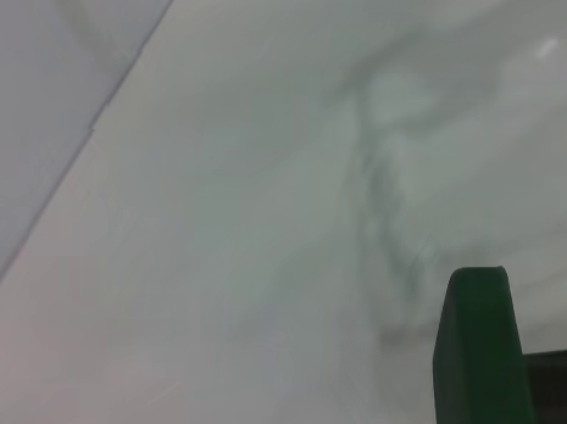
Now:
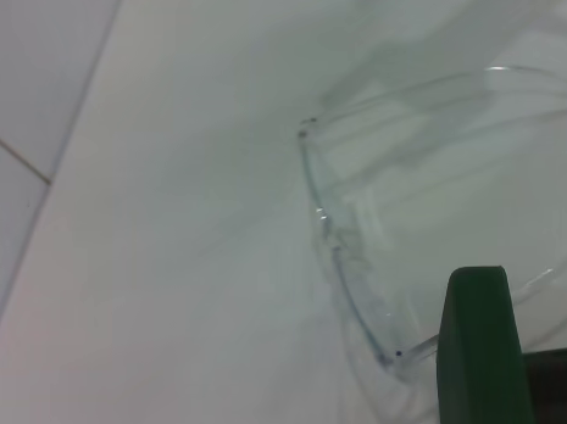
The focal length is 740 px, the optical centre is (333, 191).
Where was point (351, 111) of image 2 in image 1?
[386, 76]
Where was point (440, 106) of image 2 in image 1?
[465, 84]
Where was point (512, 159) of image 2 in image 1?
[518, 135]
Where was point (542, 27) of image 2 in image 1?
[566, 33]
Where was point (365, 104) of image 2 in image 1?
[399, 72]
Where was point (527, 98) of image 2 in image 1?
[541, 88]
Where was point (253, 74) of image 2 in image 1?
[304, 32]
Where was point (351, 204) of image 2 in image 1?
[372, 151]
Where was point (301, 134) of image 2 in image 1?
[338, 88]
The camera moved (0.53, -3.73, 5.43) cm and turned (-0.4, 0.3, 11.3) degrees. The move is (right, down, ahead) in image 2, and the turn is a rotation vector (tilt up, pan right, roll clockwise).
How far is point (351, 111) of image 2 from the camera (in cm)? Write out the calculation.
Match in image 1: (386, 76)
Lens distortion: small
Corrected for the turn = (386, 76) rotated by (0.4, -0.3, -11.3) degrees = (358, 63)
Shift in y = 63 - 111 = -48 px
Pixels from centre = 63 - 191 = -128 px
Depth = (focal length · move down - pixels from centre · move ahead) / shift = (740 · (-3.73) - (-128) · 5.43) / (-48) = (-2760.2 - (-695.04)) / (-48) = -2065.16 / (-48) = 43.0 cm
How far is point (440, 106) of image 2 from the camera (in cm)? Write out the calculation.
Match in image 1: (465, 84)
Lens distortion: small
Corrected for the turn = (465, 84) rotated by (0.4, -0.3, -11.3) degrees = (437, 55)
Shift in y = 55 - 106 = -51 px
Pixels from centre = 55 - 191 = -136 px
Depth = (focal length · move down - pixels from centre · move ahead) / shift = (740 · (-3.73) - (-136) · 5.43) / (-51) = (-2760.2 - (-738.48)) / (-51) = -2021.72 / (-51) = 39.6 cm
